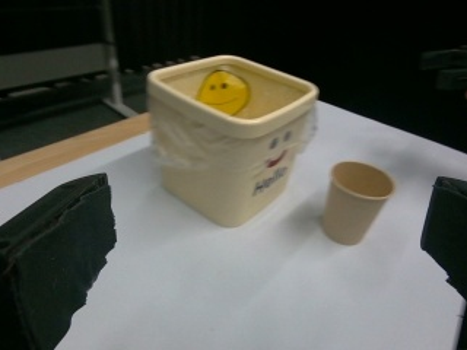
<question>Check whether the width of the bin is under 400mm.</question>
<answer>Yes</answer>
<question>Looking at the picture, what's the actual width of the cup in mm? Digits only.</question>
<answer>58</answer>
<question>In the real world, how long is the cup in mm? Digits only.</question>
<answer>101</answer>
